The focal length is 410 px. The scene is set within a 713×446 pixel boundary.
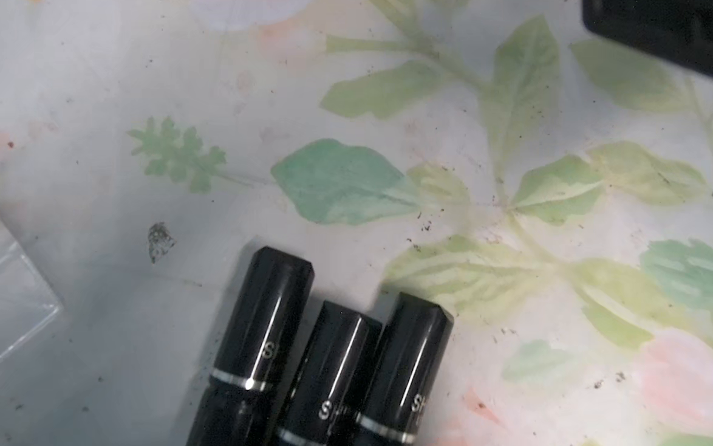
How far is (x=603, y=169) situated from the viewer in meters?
0.144

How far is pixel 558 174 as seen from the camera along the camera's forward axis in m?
0.145

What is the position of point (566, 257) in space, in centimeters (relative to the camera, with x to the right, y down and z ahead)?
(7.7, 1.2, 13.7)

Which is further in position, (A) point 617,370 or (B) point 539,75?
(B) point 539,75

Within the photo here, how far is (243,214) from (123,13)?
88 millimetres

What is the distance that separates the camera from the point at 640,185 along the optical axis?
5.54 inches

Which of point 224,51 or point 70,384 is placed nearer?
point 70,384

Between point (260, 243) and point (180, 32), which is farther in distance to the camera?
point (180, 32)

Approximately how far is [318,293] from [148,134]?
0.082 metres

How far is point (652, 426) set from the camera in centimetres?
11.9

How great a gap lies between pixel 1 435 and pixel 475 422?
14.7 centimetres

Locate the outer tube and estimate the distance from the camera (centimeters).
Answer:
(405, 407), 11.4 centimeters

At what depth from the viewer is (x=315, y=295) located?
14.3cm

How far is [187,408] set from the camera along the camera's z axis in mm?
139

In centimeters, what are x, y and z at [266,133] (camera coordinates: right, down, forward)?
(-3.0, -2.9, 16.0)

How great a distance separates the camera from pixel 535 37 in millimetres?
160

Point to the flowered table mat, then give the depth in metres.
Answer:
(585,168), 0.145 metres

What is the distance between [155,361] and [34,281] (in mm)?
48

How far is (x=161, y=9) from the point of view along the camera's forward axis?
17.7cm
